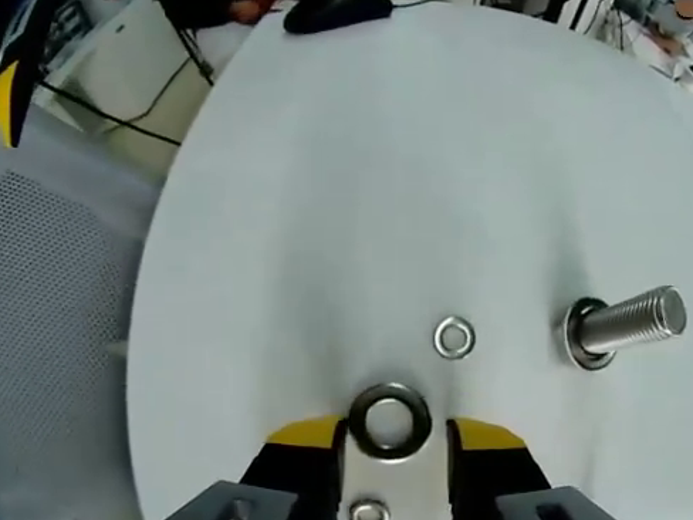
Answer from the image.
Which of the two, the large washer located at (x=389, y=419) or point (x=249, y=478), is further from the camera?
The large washer located at (x=389, y=419).
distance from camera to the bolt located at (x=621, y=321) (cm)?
7.1 cm from the camera.
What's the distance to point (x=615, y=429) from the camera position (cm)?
8.8 cm.
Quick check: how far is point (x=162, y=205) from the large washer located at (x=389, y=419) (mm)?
That's roughly 191 mm.
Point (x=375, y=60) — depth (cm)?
The depth is 20.0 cm.
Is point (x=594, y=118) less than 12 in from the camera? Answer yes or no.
Yes.
